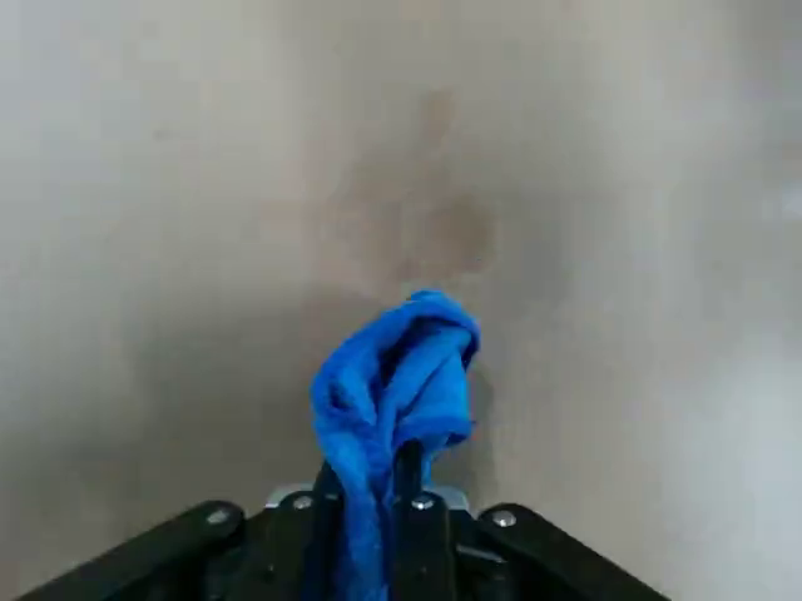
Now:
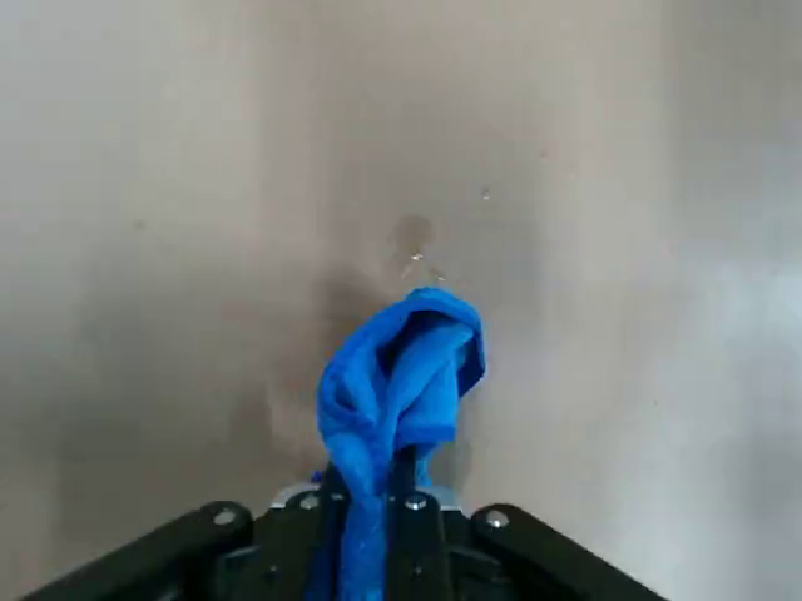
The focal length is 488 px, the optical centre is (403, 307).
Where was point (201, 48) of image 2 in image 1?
out of view
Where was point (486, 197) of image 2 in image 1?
[508, 63]
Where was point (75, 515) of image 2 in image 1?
[153, 420]
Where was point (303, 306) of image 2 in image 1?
[335, 198]
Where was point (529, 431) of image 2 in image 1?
[596, 304]
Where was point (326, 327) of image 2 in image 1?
[361, 217]
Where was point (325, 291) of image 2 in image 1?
[354, 180]
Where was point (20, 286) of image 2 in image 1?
[63, 209]
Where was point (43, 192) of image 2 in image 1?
[66, 117]
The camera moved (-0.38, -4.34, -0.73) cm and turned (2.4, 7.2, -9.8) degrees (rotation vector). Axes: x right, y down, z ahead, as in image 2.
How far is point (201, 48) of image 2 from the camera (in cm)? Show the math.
Same point in image 1: out of view, so can't triangulate
Depth by eye ≈ 19.5 cm
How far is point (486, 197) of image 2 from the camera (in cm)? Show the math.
Same point in image 1: (508, 63)
Lens distortion: small
Corrected for the turn = (508, 63) rotated by (-2.4, -7.2, 9.8) degrees = (480, 109)
Disparity in y = 109 - 197 = -88 px
Pixels from centre = 109 - 307 = -198 px
Depth = (focal length * move down - pixels from centre * move ahead) / disparity = (488 * (-4.34) - (-198) * (-0.73)) / (-88) = (-2117.92 - 144.54) / (-88) = -2262.46 / (-88) = 25.7 cm
